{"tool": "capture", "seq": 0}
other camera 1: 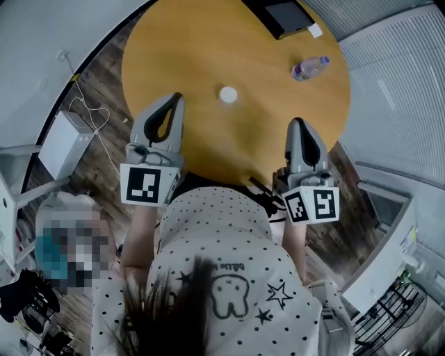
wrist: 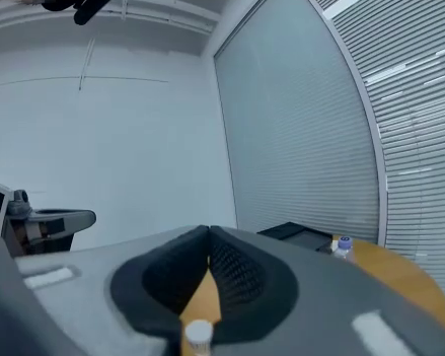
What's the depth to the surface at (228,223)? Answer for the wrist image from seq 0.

149 centimetres

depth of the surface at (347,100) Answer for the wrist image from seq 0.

56 centimetres

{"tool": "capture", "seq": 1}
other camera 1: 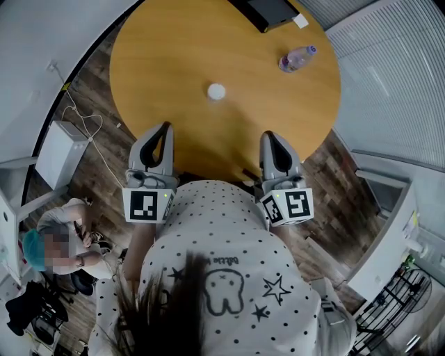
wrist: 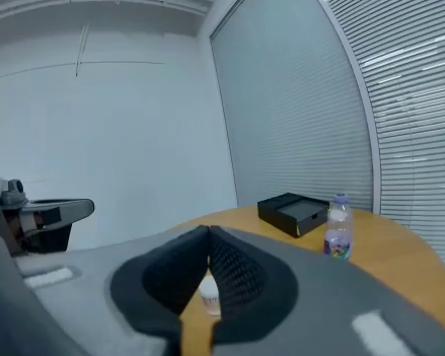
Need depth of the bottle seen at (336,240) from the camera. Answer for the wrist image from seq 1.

33 centimetres

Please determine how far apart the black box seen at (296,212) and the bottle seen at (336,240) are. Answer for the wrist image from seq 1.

27 centimetres

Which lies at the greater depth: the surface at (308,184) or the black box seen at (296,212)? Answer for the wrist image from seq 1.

the surface at (308,184)

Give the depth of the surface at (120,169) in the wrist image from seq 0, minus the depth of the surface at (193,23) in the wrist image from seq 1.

-26 centimetres

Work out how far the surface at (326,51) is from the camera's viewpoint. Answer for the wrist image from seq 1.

54 centimetres

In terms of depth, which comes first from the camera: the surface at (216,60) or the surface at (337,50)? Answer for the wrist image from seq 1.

the surface at (337,50)

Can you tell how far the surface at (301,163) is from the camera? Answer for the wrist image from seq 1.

88 centimetres

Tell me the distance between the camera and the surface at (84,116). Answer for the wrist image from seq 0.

98 centimetres

